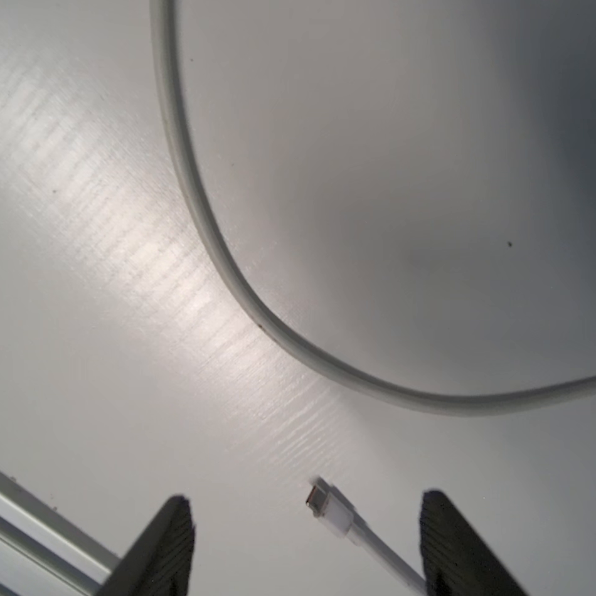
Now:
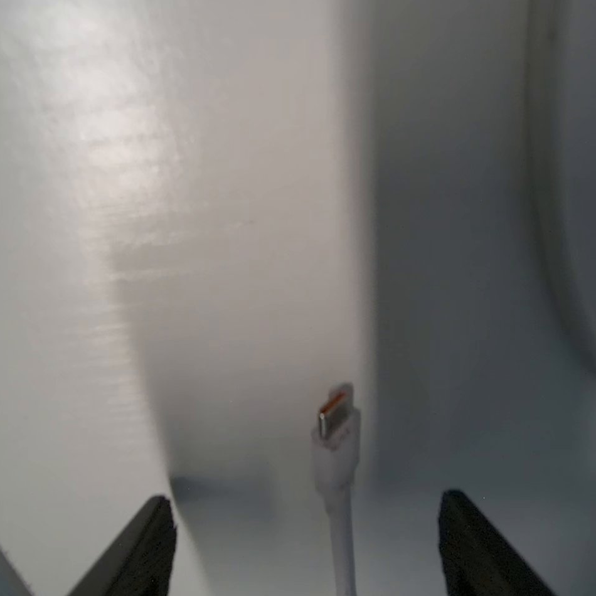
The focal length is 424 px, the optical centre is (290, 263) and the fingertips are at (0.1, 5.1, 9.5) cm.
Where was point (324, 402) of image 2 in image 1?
[308, 494]
